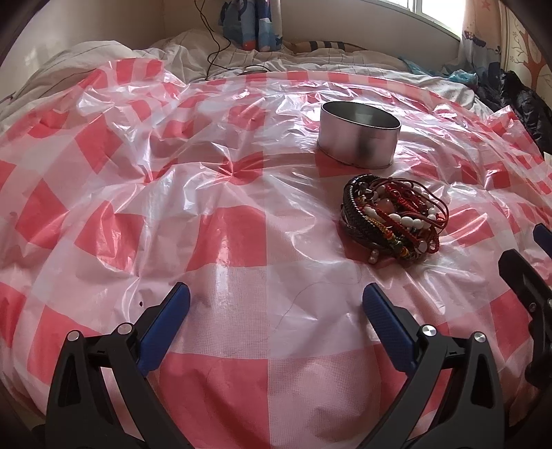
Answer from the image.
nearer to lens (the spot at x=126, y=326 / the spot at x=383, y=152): the spot at x=126, y=326
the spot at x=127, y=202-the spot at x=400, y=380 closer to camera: the spot at x=400, y=380
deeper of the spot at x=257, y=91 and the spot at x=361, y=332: the spot at x=257, y=91
